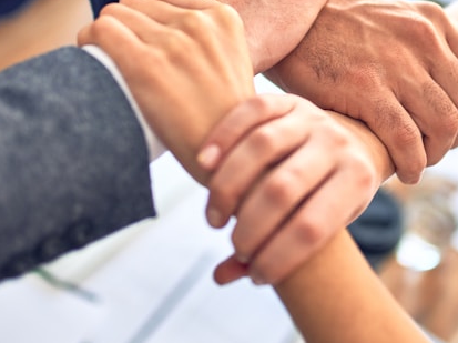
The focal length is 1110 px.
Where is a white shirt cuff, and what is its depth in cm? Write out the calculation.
Pixel: (118, 76)
Edges: (89, 43), (161, 154)
Apparent span = sqrt((161 - 89)^2 + (154 - 43)^2) = 132 px
True span ≈ 7.7 cm
Distance = focal length * true span / apparent span = 1110 * 7.7 / 132 = 64.8 cm
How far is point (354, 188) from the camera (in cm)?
65.2
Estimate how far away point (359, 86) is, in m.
0.752
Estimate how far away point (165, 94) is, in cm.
64.4
